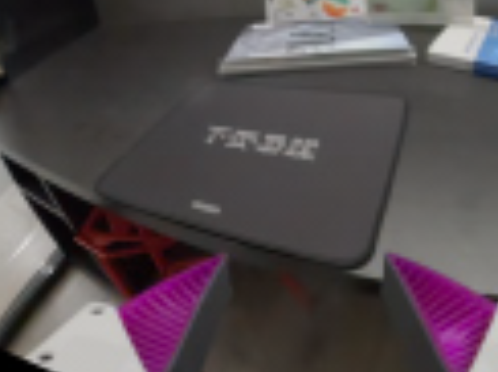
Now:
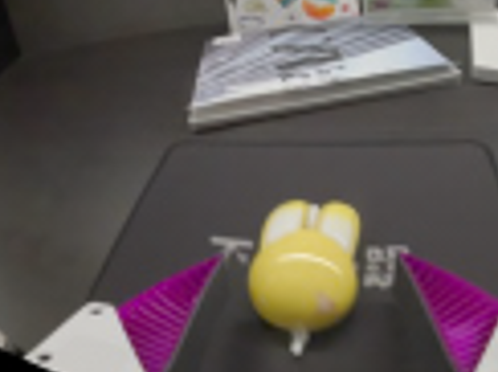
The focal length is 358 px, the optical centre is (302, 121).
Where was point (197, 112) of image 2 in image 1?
[224, 65]
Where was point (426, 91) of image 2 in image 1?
[386, 67]
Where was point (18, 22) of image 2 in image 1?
out of view
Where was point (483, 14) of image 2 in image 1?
[462, 19]
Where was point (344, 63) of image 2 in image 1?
[334, 43]
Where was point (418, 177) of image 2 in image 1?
[347, 110]
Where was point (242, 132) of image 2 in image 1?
[251, 80]
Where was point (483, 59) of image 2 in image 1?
[439, 47]
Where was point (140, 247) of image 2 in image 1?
[168, 129]
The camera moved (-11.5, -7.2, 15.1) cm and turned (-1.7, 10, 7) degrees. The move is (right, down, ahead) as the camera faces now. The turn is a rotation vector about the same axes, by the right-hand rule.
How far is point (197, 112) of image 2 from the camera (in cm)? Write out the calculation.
In image 1: (224, 65)
Lens distortion: small
Corrected for the turn = (224, 65) rotated by (1.7, -10, -7) degrees = (147, 65)
Parallax in x = 147 - 197 = -50 px
Pixels from centre = 147 - 302 = -155 px
Depth = (focal length · move right - pixels from centre · move ahead) / parallax = (358 · (-11.5) - (-155) · 15.1) / (-50) = (-4117 - (-2340.5)) / (-50) = -1776.5 / (-50) = 35.5 cm
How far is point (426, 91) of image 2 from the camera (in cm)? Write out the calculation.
In image 1: (386, 67)
Lens distortion: too large to triangulate
Depth by eye ≈ 37.7 cm
